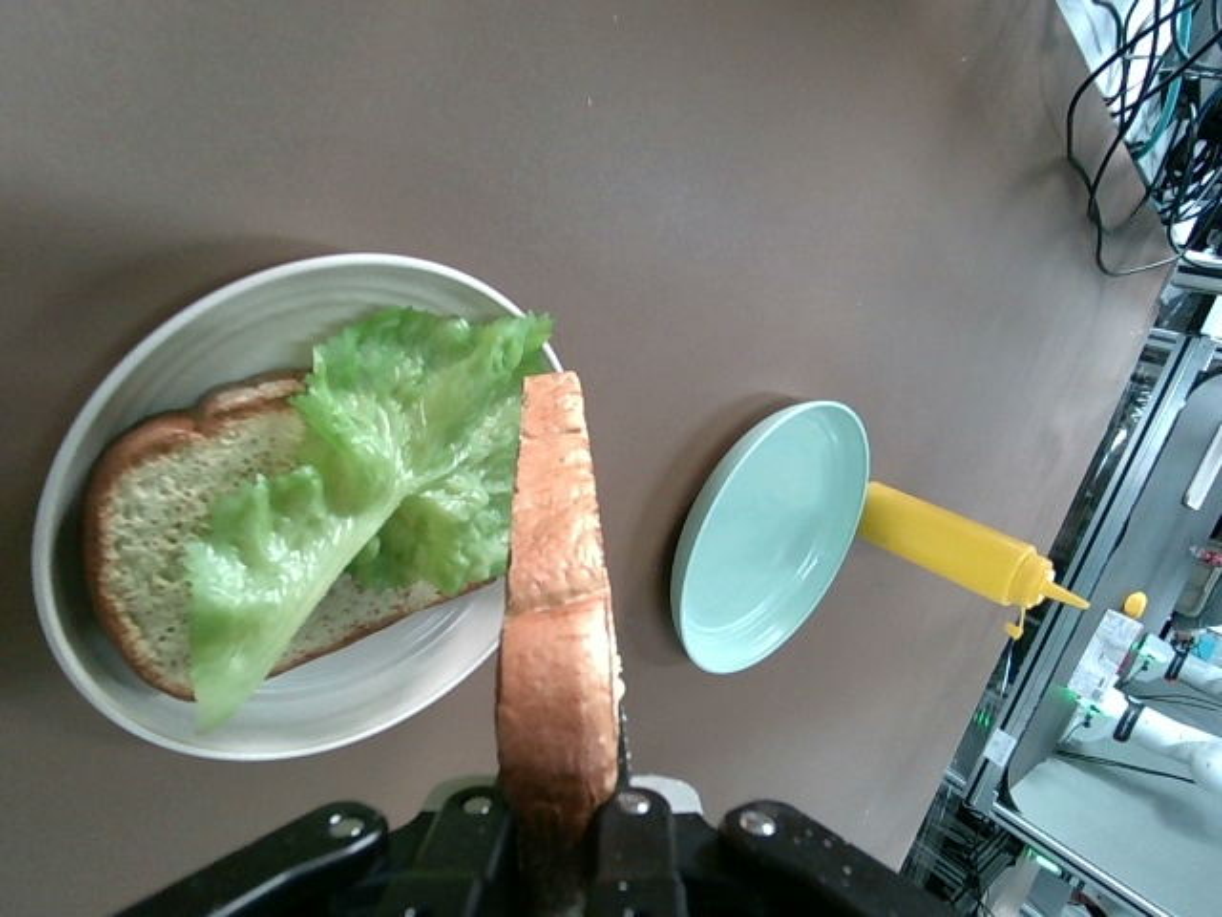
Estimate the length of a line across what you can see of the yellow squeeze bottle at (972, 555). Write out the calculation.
Actual size ≈ 4.7 cm
Opposite edges: (960, 584), (986, 527)
Size in pixels = √((986 - 960)² + (584 - 527)²) = 63 px
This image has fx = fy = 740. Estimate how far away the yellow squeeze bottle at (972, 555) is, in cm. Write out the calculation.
Distance from the camera = focal length · actual size / size in pixels = 740 · 4.7 / 63 = 55.2 cm
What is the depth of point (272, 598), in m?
0.218
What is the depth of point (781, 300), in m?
0.439
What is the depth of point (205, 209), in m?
0.224
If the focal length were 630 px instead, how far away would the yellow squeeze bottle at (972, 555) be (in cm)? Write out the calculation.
Distance from the camera = focal length · actual size / size in pixels = 630 · 4.7 / 63 = 47.0 cm
